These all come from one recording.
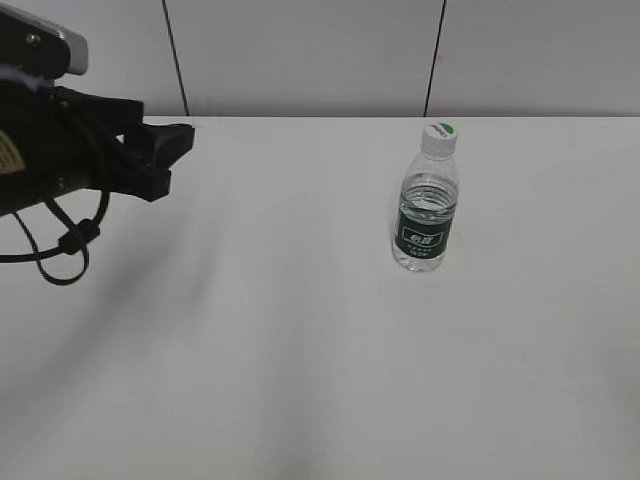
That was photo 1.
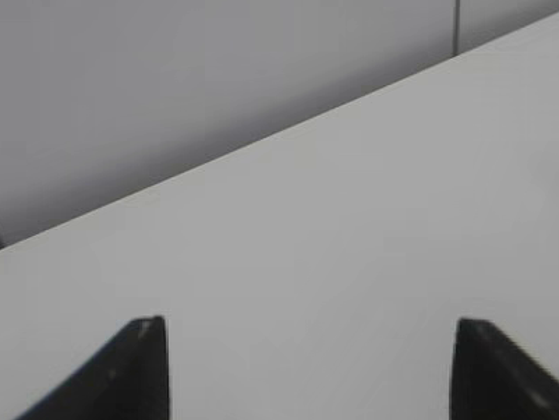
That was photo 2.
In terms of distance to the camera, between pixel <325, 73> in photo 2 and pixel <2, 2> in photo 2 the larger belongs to pixel <325, 73> in photo 2.
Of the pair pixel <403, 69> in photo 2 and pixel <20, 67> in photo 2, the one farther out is pixel <403, 69> in photo 2.
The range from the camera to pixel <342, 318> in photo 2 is 36.7 cm.
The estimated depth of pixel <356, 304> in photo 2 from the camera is 37.2 cm.
